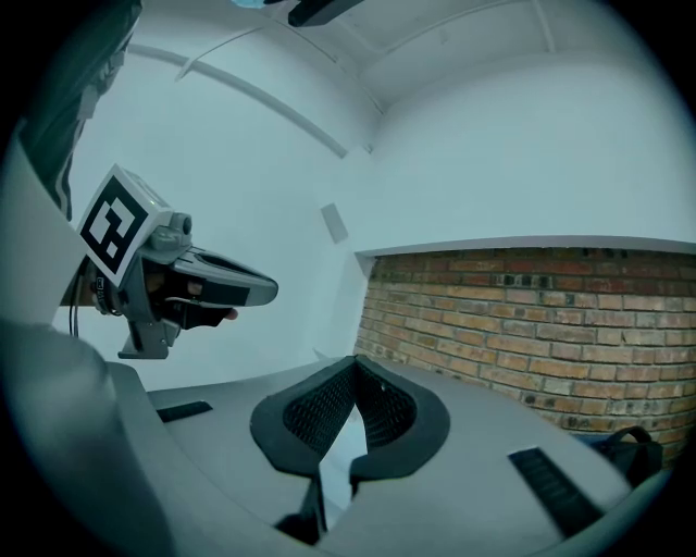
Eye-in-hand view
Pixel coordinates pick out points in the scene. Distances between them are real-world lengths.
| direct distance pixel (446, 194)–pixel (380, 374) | 77.1 cm |
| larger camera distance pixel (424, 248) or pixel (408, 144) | pixel (408, 144) |
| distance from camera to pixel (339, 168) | 103.9 cm |
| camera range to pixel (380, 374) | 8.1 cm |
